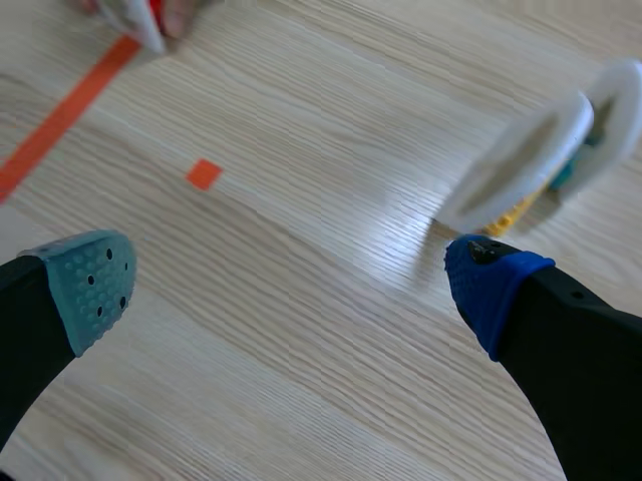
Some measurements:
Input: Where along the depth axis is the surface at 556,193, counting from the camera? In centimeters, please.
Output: ~28.6 cm
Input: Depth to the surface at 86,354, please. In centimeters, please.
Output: ~24.3 cm
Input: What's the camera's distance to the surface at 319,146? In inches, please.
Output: ~11.4 in
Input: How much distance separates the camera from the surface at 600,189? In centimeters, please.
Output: ~28.8 cm
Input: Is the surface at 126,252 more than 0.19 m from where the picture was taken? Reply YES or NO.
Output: NO
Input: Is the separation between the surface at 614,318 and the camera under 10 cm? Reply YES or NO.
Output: YES
